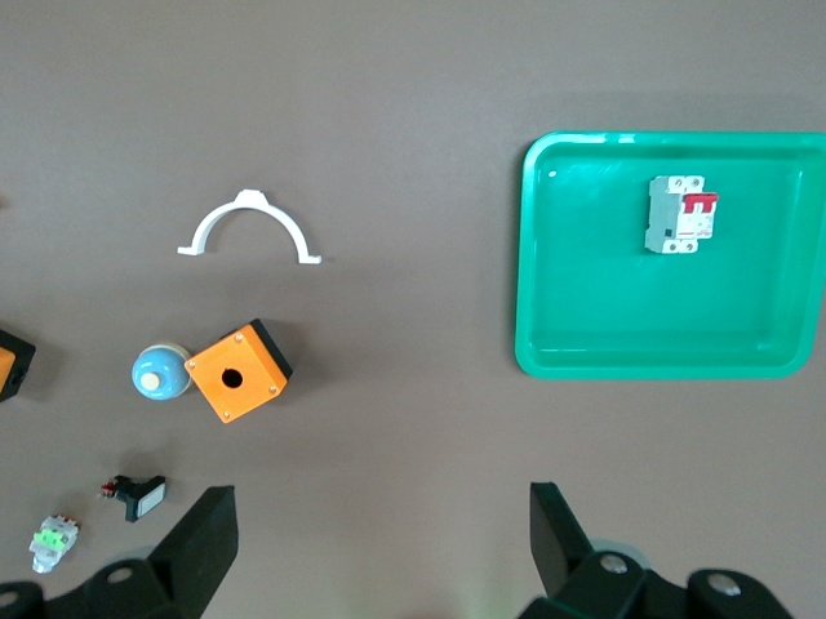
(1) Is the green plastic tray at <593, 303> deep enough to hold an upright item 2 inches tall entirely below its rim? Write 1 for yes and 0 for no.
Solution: 0
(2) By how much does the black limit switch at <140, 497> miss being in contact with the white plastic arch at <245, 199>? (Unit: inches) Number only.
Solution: 11
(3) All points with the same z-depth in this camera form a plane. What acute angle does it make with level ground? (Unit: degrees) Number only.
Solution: 13
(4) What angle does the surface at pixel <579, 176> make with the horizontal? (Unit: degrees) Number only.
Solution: 0
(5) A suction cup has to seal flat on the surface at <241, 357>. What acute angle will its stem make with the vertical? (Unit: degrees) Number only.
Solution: 2
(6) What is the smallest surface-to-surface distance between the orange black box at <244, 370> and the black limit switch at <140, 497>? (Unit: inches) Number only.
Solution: 6
